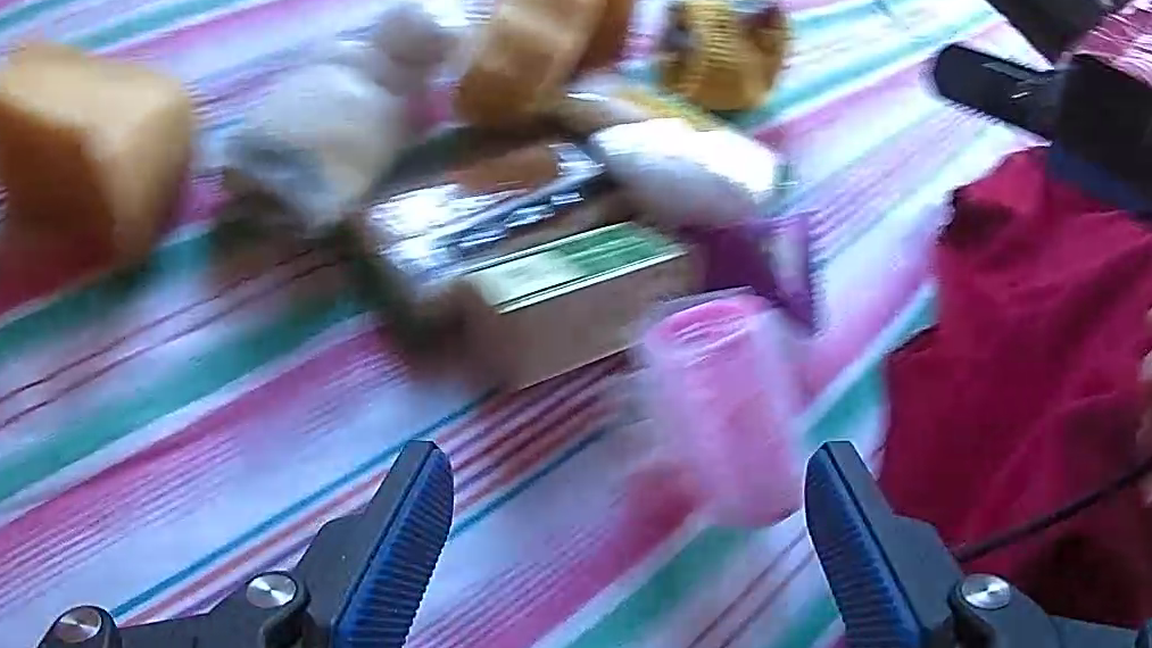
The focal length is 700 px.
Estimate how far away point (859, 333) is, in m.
0.290
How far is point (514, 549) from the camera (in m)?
0.194
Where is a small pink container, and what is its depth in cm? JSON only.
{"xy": [723, 397], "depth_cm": 18.5}
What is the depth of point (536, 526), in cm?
20.0
